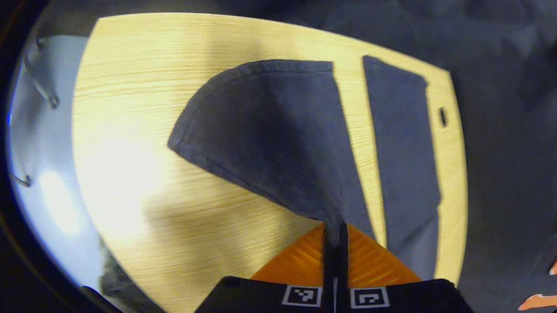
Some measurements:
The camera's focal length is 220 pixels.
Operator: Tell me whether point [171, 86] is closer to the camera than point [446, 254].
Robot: Yes
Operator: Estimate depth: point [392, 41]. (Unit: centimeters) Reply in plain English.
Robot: Along the camera's viewing axis, point [392, 41] is 57.9 cm out.
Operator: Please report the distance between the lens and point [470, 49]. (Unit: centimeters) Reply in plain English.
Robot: Point [470, 49] has a depth from the camera of 40.0 cm.
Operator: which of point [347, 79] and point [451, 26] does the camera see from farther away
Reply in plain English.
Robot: Comparing point [451, 26] and point [347, 79], the more distant object is point [451, 26].
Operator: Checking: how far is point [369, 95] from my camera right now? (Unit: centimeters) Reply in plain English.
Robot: The distance between the lens and point [369, 95] is 29.0 cm.
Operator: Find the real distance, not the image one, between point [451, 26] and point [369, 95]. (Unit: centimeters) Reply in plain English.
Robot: The distance from point [451, 26] to point [369, 95] is 55.9 cm.
